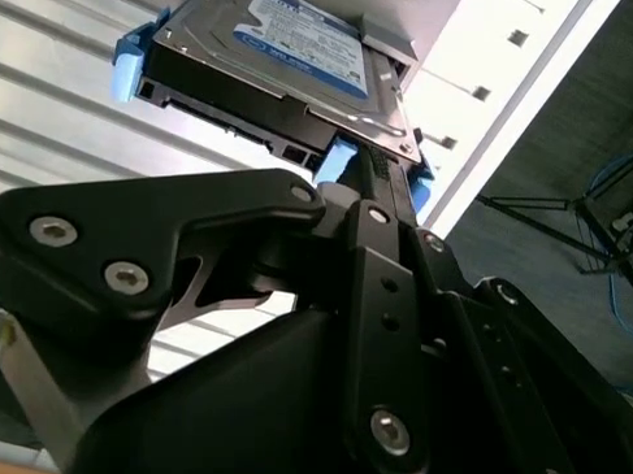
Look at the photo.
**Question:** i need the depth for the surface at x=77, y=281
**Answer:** It's roughly 0.070 meters from the lens.

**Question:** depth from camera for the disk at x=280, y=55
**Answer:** Somewhere near 0.197 meters.

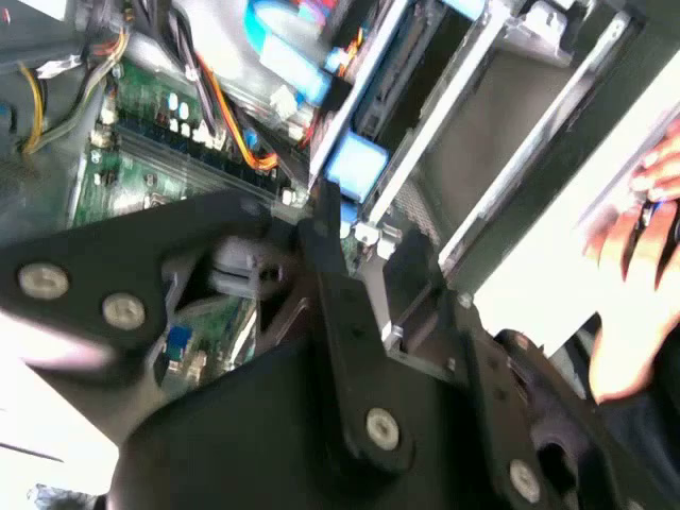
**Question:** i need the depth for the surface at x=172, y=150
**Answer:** It's roughly 0.322 meters from the lens.

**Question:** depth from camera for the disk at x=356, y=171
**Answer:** Somewhere near 0.202 meters.

